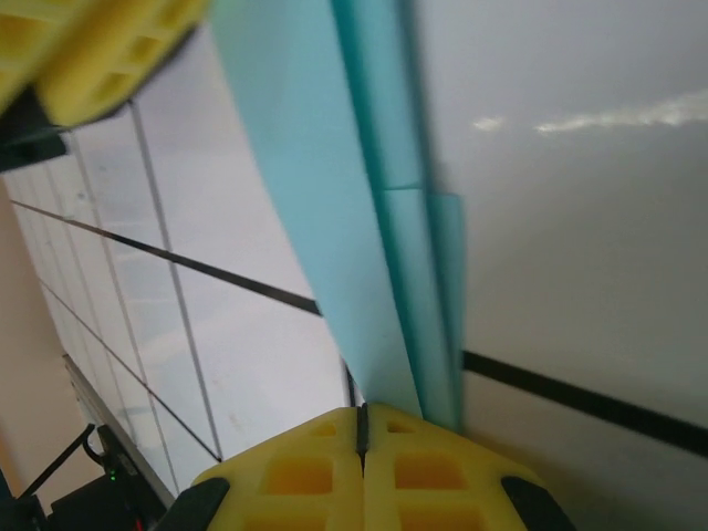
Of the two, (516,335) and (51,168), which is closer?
(516,335)

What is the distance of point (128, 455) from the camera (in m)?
0.412

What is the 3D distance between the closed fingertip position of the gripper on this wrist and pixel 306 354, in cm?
2.9

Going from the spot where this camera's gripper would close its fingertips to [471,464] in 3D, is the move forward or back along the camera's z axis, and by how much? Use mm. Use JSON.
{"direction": "back", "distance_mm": 27}

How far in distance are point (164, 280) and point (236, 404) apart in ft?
0.201

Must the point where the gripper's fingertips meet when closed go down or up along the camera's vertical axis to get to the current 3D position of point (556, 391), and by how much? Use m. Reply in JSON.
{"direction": "up", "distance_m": 0.016}

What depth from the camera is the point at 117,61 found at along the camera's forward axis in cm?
8.8

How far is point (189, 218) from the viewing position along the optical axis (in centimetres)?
14.5

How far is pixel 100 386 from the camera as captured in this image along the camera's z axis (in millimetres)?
438

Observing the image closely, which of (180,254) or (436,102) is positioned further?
(180,254)

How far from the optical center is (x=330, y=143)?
78 millimetres

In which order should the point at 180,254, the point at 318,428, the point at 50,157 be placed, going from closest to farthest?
the point at 318,428, the point at 50,157, the point at 180,254

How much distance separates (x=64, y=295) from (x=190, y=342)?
332 millimetres

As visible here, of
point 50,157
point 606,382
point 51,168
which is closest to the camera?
point 606,382

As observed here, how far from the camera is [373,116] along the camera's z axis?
7.1 cm

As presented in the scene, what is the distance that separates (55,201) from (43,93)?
0.272 m

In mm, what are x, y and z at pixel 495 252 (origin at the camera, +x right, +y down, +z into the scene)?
(21, -3, 66)

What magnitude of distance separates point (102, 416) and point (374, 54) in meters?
0.537

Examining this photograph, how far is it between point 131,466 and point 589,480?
451mm

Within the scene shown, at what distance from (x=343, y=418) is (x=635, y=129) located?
0.213ft

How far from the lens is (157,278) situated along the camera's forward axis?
191 mm

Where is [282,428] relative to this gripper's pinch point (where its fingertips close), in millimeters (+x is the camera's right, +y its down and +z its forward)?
(-25, 17, 48)

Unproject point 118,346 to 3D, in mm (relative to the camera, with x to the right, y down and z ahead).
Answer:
(-163, 53, 302)

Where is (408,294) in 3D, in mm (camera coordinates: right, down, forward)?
(10, 4, 77)

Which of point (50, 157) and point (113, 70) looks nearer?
point (113, 70)

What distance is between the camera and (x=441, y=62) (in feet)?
0.205

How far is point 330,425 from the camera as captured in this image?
8.1 cm
